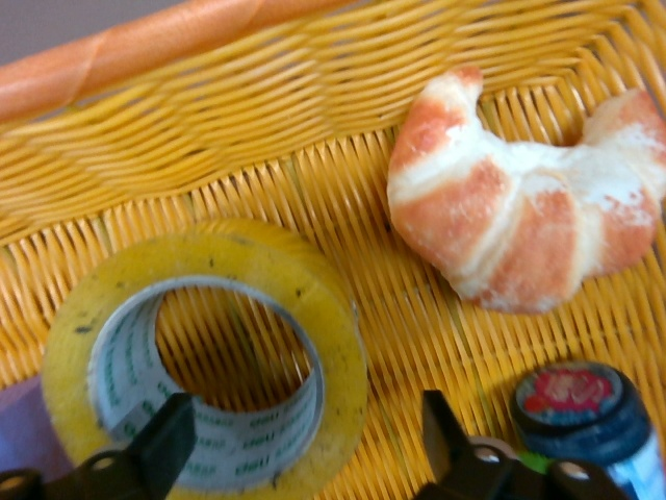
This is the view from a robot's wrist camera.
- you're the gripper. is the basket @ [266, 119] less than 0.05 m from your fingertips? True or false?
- False.
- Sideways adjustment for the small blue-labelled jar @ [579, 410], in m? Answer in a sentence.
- The left-right offset of the small blue-labelled jar @ [579, 410] with respect to the end effector is 0.107 m to the right.
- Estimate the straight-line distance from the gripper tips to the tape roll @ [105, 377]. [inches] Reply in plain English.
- Straight-line range from the fingertips to the tape roll @ [105, 377]: 3.0 in.
